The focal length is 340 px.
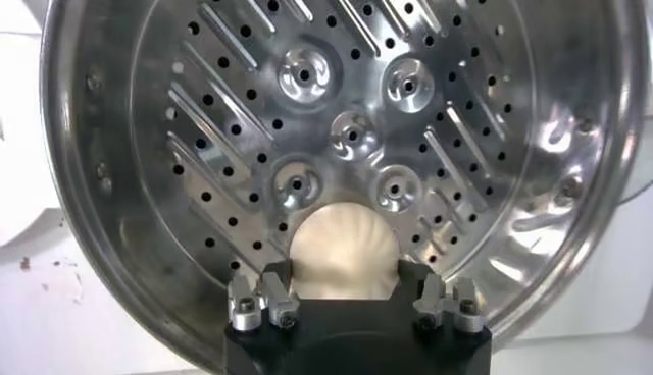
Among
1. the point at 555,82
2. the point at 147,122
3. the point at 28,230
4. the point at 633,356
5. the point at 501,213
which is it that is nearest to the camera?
the point at 147,122

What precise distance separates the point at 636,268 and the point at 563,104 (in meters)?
0.460

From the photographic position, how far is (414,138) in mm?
242

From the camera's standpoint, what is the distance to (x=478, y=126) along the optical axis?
247mm

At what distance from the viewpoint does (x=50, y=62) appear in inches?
5.32

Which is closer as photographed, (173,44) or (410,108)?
(173,44)

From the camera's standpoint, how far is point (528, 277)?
8.61 inches

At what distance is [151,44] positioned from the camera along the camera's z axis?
0.608 feet

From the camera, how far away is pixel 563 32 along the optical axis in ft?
0.671

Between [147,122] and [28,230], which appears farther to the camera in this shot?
[28,230]

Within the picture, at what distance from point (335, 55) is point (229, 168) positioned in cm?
10.2

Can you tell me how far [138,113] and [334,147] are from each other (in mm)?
121

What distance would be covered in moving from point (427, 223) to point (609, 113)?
0.431 feet

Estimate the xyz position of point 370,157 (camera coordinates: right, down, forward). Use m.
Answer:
(0.029, -0.023, 0.240)

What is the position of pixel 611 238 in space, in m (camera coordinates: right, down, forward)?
(0.412, 0.073, 0.484)

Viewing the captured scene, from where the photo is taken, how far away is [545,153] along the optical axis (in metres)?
0.237

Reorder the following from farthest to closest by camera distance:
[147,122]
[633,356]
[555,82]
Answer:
[633,356] > [555,82] > [147,122]

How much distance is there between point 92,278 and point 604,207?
470mm

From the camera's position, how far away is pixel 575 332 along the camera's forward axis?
0.513 m

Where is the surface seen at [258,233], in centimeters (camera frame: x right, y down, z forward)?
(-5.5, 3.4, 25.5)

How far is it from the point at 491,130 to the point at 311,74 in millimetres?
140

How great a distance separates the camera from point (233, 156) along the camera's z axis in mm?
219

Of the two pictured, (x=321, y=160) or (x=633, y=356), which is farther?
(x=633, y=356)
